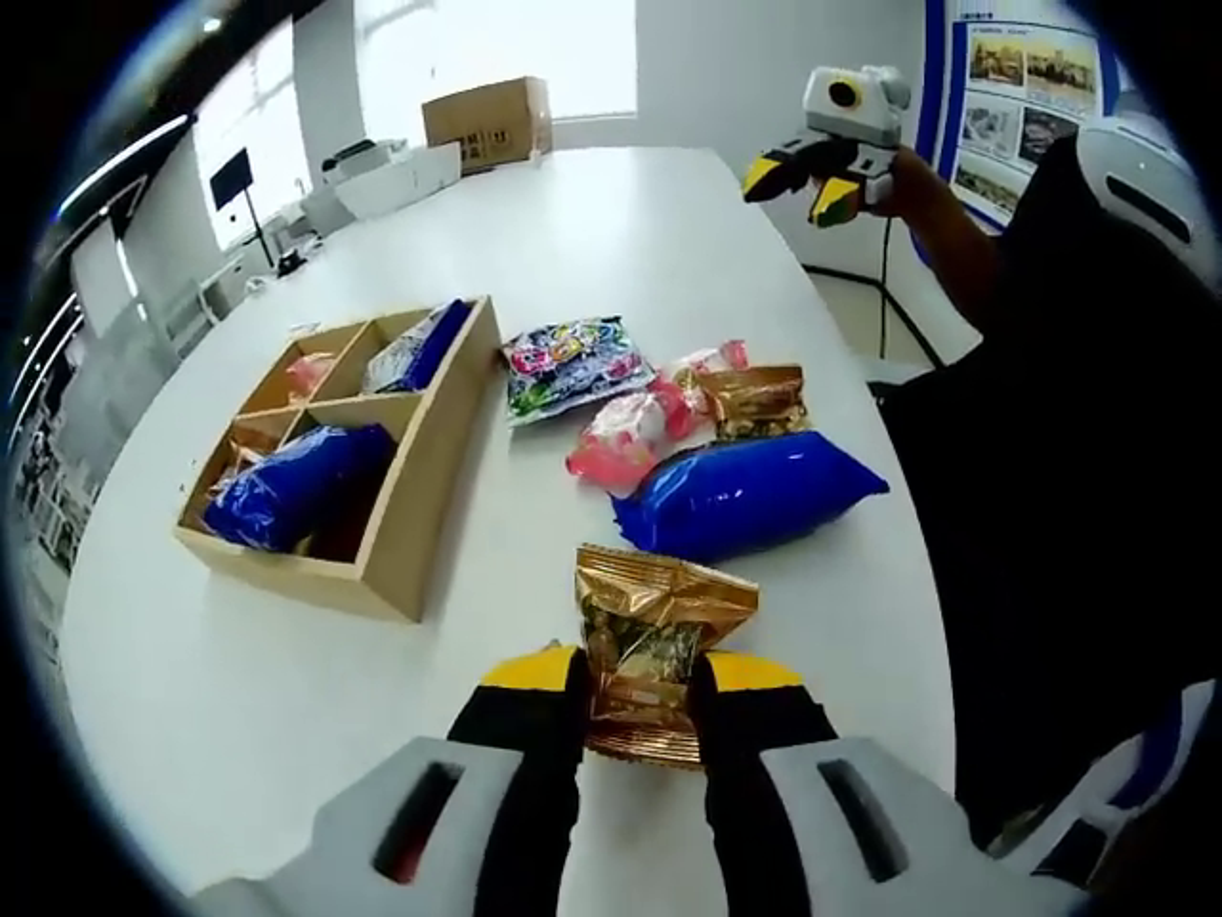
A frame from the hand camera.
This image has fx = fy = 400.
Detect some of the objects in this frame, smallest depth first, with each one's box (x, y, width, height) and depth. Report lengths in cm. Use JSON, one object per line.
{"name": "wooden compartment box", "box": [174, 298, 326, 323], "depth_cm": 12.9}
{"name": "blue snack packet", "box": [611, 432, 279, 132], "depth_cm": 14.4}
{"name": "blue snack packet", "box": [363, 300, 109, 94], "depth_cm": 18.4}
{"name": "pink candy packet", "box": [565, 340, 183, 153], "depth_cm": 18.5}
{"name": "pink candy packet", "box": [284, 353, 54, 52], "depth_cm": 20.8}
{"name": "colorful candy packet", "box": [502, 317, 153, 109], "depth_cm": 22.5}

